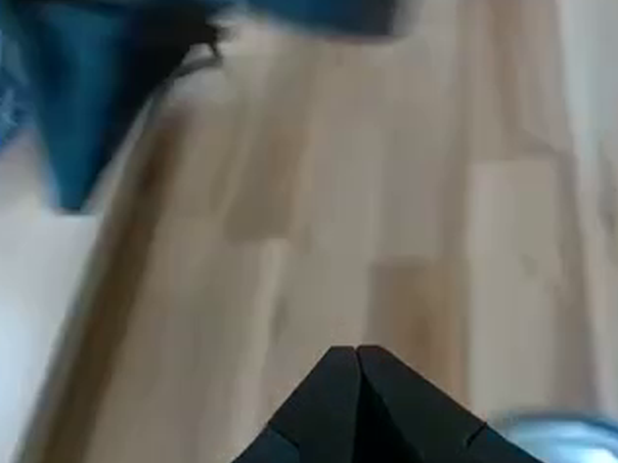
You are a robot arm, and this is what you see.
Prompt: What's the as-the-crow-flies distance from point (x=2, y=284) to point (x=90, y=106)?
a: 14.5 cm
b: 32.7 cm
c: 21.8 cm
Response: a

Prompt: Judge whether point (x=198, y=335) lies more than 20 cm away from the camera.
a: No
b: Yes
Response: b

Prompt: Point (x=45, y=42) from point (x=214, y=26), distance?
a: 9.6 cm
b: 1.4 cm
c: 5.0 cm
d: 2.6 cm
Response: c

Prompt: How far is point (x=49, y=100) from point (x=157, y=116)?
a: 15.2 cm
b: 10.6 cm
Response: a

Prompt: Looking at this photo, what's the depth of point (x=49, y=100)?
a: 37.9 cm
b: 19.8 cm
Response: b

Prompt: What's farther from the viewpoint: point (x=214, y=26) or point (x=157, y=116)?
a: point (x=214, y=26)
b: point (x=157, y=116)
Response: b

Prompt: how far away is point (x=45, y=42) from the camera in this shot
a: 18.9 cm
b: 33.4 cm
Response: a

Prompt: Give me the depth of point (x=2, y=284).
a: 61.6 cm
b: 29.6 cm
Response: b

